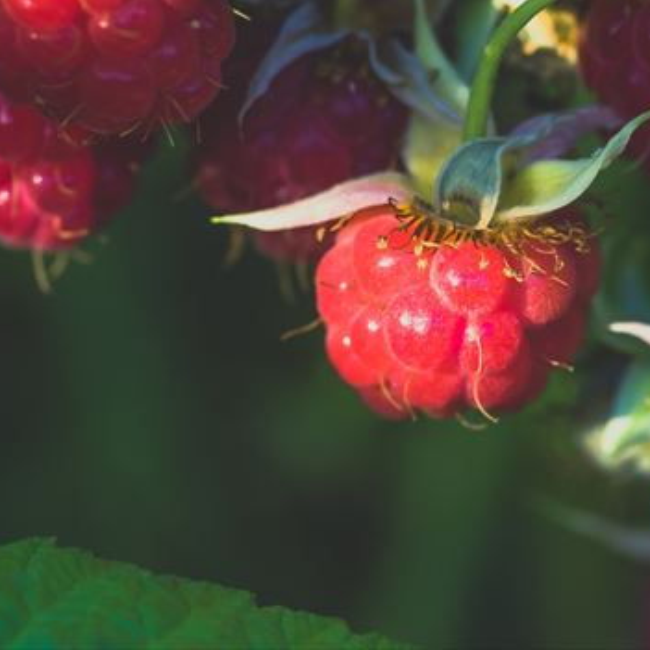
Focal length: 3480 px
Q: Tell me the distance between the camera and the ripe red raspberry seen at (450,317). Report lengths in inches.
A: 8.5
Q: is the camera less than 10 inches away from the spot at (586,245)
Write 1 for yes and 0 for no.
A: 1
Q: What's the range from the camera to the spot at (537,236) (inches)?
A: 8.6
